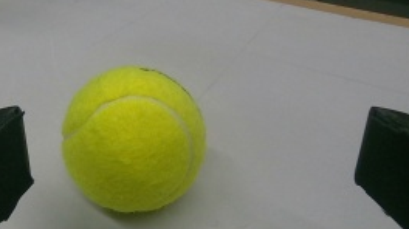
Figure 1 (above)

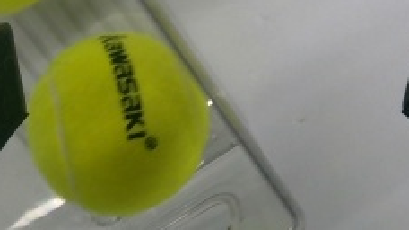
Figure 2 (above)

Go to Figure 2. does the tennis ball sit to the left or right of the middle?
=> Left
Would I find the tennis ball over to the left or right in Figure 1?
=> Left
